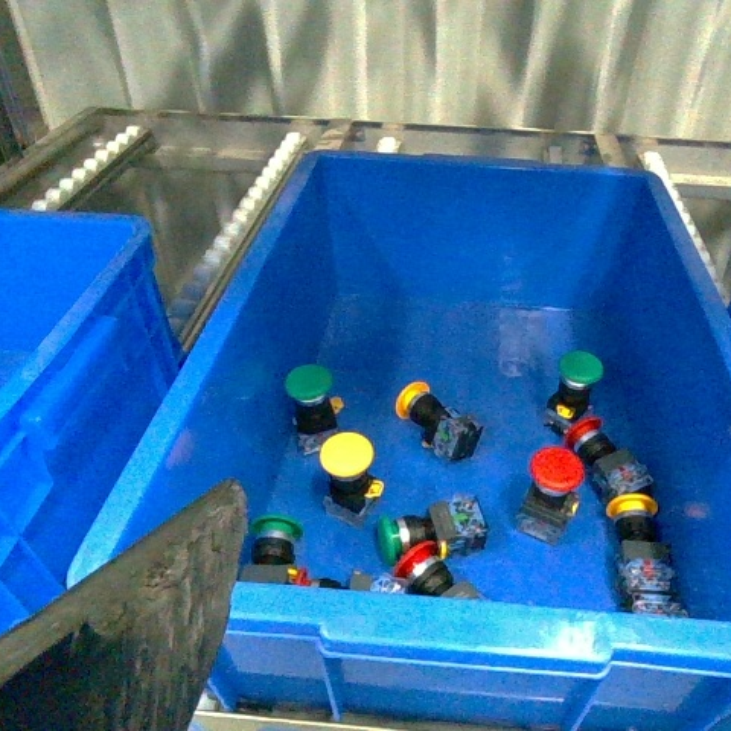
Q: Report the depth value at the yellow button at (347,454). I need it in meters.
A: 0.448 meters.
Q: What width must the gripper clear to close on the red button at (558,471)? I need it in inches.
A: 1.5 inches.
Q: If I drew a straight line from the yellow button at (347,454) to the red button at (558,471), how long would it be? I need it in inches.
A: 6.0 inches.
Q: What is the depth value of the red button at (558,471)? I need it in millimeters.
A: 440 millimeters.
